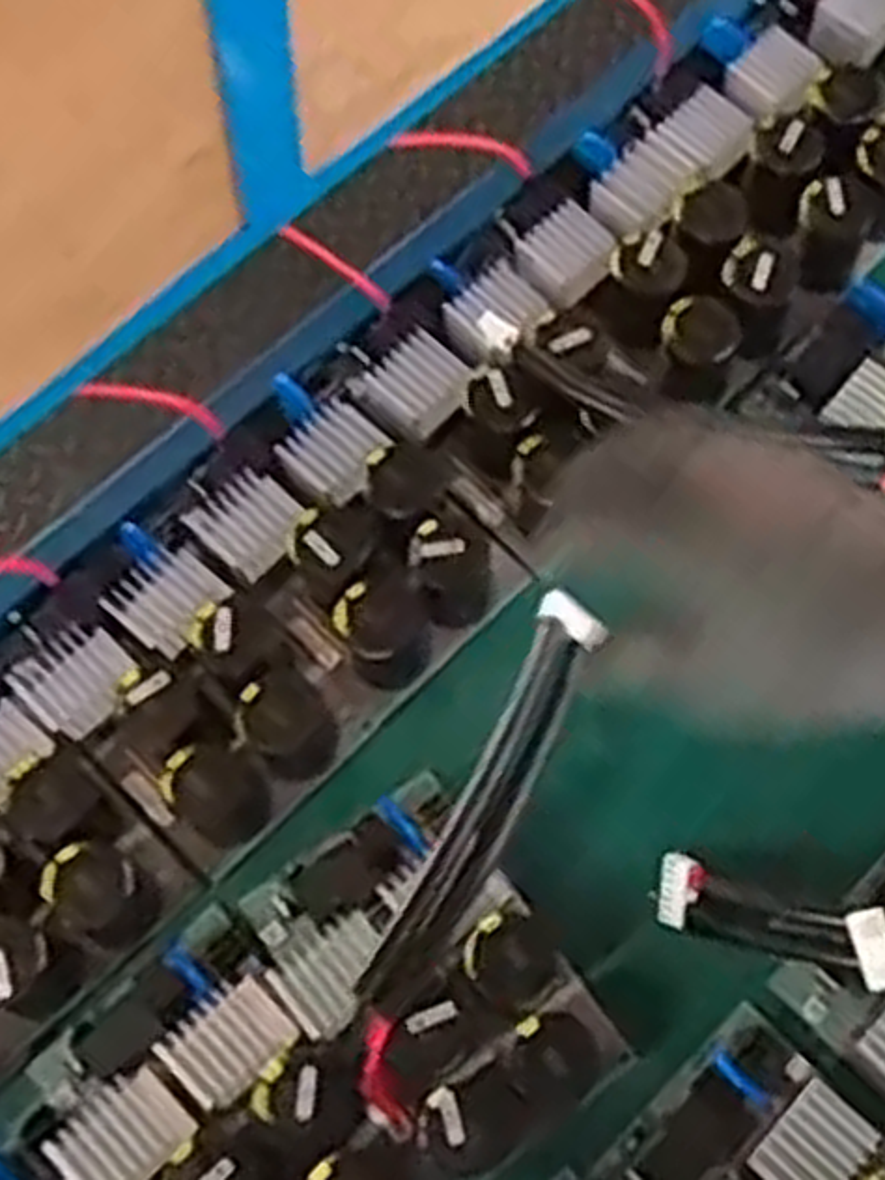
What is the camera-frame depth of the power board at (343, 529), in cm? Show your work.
Opposite edges: (273, 448), (465, 642)
Real size across the view ~ 12.3 cm
Size in pixels = sqrt((465 - 273)**2 + (642 - 448)**2) = 273 px
Focal length ~ 1450 px
Depth = focal length * real size / size in pixels = 1450 * 12.3 / 273 = 65.3 cm
